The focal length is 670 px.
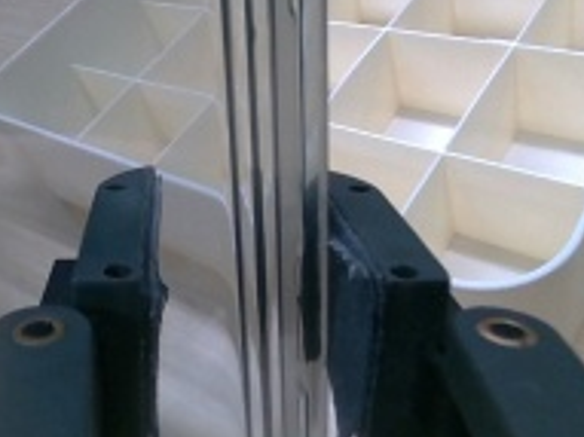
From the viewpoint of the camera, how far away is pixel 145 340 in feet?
0.25

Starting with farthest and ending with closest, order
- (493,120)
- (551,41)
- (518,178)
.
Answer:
(551,41)
(493,120)
(518,178)

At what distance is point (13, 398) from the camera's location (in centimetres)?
5.7

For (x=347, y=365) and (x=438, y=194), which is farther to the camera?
(x=438, y=194)

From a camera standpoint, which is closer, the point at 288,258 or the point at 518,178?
the point at 288,258

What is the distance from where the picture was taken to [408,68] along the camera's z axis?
320 mm

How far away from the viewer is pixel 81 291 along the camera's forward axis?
2.89 inches

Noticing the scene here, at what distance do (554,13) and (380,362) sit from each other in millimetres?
279

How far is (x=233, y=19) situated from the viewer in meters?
0.07

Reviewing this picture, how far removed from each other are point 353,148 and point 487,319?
206 millimetres

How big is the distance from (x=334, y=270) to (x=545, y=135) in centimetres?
24.6

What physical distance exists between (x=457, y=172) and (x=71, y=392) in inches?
8.45

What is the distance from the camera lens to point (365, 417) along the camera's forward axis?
0.08 meters

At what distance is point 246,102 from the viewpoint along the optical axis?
7.6cm

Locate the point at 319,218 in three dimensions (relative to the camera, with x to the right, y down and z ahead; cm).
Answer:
(0.3, 0.0, 8.5)

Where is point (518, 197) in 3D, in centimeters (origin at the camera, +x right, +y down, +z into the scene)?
(7.7, -0.8, 25.0)

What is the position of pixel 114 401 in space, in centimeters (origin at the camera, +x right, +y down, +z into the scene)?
(-2.1, 2.1, 7.6)

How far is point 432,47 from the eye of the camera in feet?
0.99

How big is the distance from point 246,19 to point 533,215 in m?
0.20

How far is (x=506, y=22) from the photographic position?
13.65 inches

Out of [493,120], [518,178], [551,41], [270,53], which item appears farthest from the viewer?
[551,41]

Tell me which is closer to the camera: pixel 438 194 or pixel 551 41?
pixel 438 194
